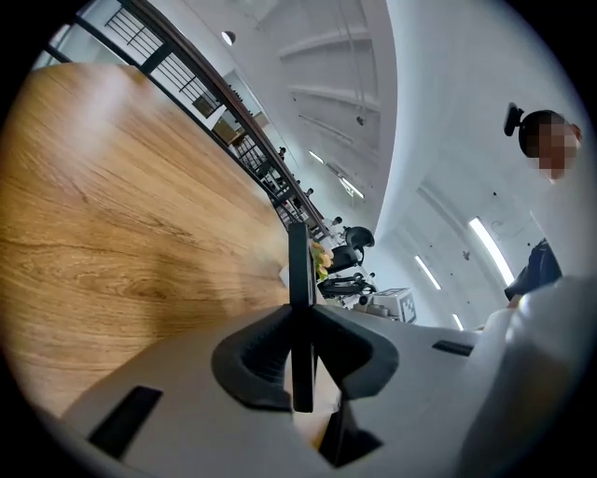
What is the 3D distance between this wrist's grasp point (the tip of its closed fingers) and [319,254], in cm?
23.8

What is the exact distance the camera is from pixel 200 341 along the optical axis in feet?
0.168

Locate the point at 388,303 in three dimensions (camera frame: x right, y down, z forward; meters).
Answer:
(0.149, 0.111, 0.198)

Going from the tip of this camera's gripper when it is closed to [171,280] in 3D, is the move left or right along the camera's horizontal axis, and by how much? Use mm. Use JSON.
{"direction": "left", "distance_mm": 144}

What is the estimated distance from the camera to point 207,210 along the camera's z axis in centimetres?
24.9

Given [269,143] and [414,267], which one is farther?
[414,267]

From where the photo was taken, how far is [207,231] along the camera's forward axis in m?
0.216

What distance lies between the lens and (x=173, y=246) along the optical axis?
14.1 centimetres

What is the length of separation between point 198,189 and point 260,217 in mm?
286

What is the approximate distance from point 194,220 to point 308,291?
215 mm

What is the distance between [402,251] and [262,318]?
19.709ft

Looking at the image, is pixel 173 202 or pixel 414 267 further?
pixel 414 267

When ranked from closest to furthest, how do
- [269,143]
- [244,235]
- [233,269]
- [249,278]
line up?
[233,269] < [249,278] < [244,235] < [269,143]

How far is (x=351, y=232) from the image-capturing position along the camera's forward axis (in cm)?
81.9

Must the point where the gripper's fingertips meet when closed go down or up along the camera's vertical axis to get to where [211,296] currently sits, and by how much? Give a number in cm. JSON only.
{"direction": "down", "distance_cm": 2.1}

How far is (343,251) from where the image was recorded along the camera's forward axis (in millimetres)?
722

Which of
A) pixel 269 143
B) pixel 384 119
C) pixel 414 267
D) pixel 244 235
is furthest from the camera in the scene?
pixel 414 267

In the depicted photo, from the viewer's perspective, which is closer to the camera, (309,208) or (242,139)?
(309,208)

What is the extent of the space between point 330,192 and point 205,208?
19.146ft

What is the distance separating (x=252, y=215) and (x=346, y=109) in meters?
4.136

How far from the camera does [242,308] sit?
186 millimetres

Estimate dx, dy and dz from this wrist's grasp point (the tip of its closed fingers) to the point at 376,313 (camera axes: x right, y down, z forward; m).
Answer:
(0.124, 0.076, 0.095)

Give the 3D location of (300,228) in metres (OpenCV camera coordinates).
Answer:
(0.002, -0.007, 0.113)

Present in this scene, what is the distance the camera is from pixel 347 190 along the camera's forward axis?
5.415 metres

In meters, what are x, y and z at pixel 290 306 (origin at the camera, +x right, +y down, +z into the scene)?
(-0.006, 0.052, 0.098)

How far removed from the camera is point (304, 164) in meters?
5.847

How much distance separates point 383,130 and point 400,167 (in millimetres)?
764
